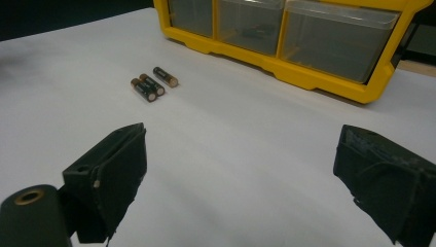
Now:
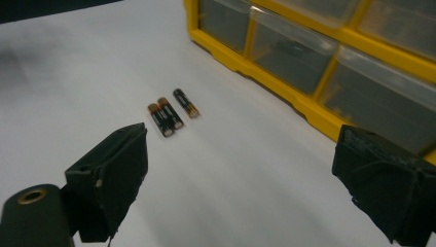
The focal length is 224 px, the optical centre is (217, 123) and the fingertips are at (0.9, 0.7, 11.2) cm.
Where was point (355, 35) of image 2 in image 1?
out of view
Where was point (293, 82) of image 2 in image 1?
[258, 47]
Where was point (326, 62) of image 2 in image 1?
[280, 18]
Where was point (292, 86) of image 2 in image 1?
[258, 52]
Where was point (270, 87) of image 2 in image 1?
[240, 58]
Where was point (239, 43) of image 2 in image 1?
[207, 28]
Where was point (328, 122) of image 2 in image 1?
[293, 71]
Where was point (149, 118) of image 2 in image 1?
[133, 92]
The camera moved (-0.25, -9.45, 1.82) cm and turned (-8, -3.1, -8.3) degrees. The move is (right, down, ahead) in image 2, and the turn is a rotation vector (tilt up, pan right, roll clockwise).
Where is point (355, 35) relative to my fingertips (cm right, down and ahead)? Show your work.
In image 1: out of view, so can't triangulate
Depth by eye ≈ 21.2 cm
Right of the camera ≈ 13.2 cm
Down from the camera ≈ -8.4 cm
From the fingertips = (right, down, depth) − fingertips = (13.2, -8.4, 21.2) − (0.9, 0.7, 11.2) = (12.3, -9.1, 10.0) cm
If I closed now, would that point be between the fingertips? no
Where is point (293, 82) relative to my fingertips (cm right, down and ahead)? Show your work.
In image 1: (258, 47)
Lens distortion: small
With the camera's turn undone = (258, 47) rotated by (8, 3.1, 8.3) degrees = (287, 17)
Parallax in y = 17 − 82 = -65 px
Pixels from centre = 17 − 123 = -106 px
Depth = (focal length × move down − pixels from centre × move ahead) / parallax = (224 × (-9.45) − (-106) × 1.82) / (-65) = (-2116.8 − (-192.92)) / (-65) = -1923.88 / (-65) = 29.6 cm
Right of the camera = (x − centre x) × depth / focal length = (293 − 217) × 29.6 / 224 = 10.0 cm
Down from the camera = (y − centre y) × depth / focal length = (82 − 123) × 29.6 / 224 = -5.4 cm
From the fingertips = (right, down, depth) − fingertips = (10.0, -5.4, 29.6) − (0.9, 0.7, 11.2) = (9.1, -6.1, 18.4) cm
If I closed now, would that point be between the fingertips? no
